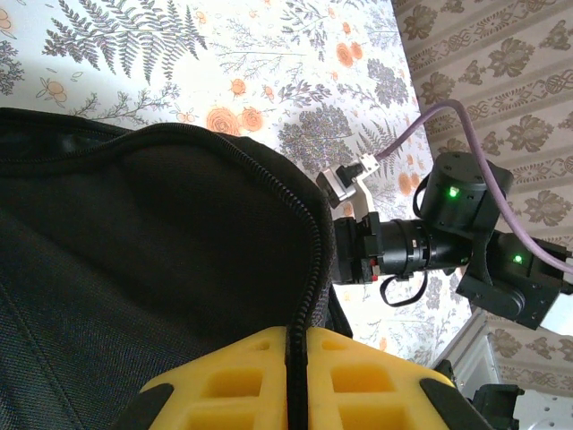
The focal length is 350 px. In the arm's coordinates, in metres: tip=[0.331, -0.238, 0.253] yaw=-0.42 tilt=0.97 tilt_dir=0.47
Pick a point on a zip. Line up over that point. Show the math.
Zip: pixel (295, 357)
Spot straight below the gripper: (88, 319)
Error right in the picture ≈ -0.010 m (as if seen from straight overhead; perspective puts the point's pixel right of the landing spot)
Error up in the picture ≈ -0.001 m
Picture right, in the arm's axes = (cos(yaw), sin(yaw)) = (cos(-0.42), sin(-0.42)) = (0.913, -0.408)
Picture up, in the arm's axes = (-sin(yaw), cos(yaw)) = (0.408, 0.913)
Move = error right × picture right + error up × picture up = -0.010 × (0.913, -0.408) + (-0.001) × (0.408, 0.913) = (-0.010, 0.003) m
Goal = tip + move = (0.331, -0.238) + (-0.010, 0.003) = (0.321, -0.235) m
Distance to move = √((-0.010)² + 0.003²) = 0.010 m
Lined up before moving (within 0.02 m)? 0.010 < 0.02, so yes
